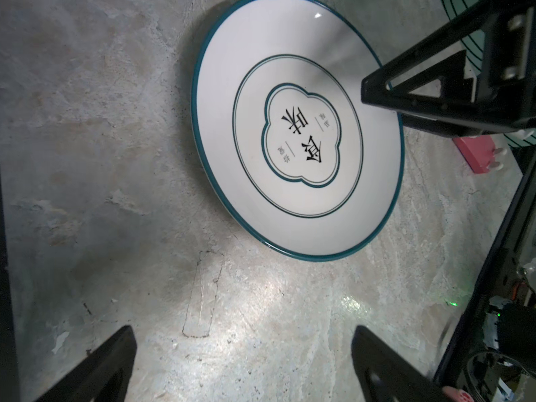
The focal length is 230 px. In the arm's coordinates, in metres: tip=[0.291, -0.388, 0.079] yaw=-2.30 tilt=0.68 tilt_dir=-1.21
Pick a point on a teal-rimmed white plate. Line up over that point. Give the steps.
Teal-rimmed white plate: at (302, 152)
Going straight down, the gripper lands at: (206, 296)
Gap right in the picture: about 0.081 m
Gap up in the picture: about 0.106 m
Picture right, in the arm's axes = (cos(yaw), sin(yaw)) = (cos(-2.30), sin(-2.30)) = (-0.666, -0.746)
Picture up, in the arm's axes = (-sin(yaw), cos(yaw)) = (0.746, -0.666)
Move = gap right * picture right + gap up * picture up = 0.081 * (-0.666, -0.746) + 0.106 * (0.746, -0.666) = (0.025, -0.131) m
New position = tip + move = (0.291, -0.388) + (0.025, -0.131) = (0.316, -0.519) m
Distance to move = sqrt(0.025^2 + (-0.131)^2) = 0.133 m
Lined up before the move (within 0.02 m)? 0.133 >= 0.02, so no
